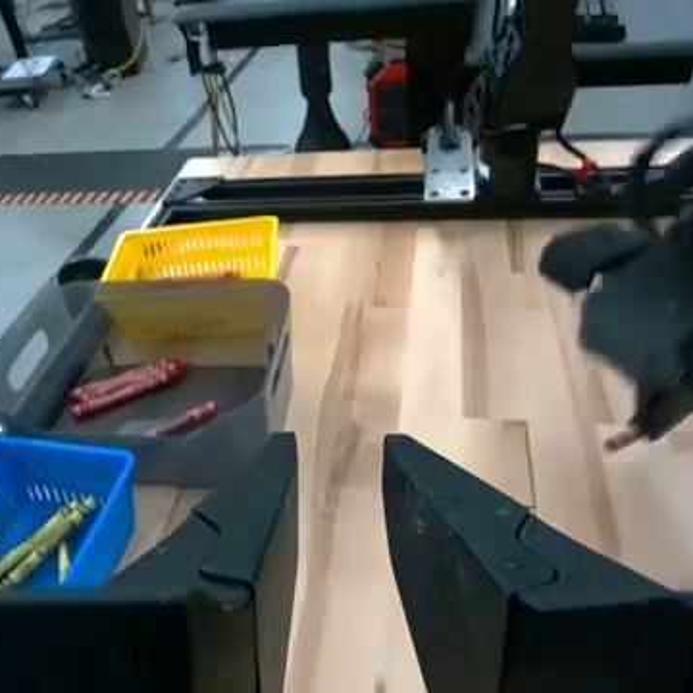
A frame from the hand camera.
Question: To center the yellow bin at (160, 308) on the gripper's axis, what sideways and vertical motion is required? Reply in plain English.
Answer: Move the gripper 11.3 centimeters to the left and 8.5 centimeters down.

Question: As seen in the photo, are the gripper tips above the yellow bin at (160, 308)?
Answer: No.

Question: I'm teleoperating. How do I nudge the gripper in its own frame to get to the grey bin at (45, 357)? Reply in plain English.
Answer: Using the gripper's own axes, the move from the fingertips to the grey bin at (45, 357) is 19.5 centimeters to the left, 11.0 centimeters down and 34.9 centimeters forward.

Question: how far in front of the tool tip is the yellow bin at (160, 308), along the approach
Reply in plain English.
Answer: Approximately 39.5 centimeters.

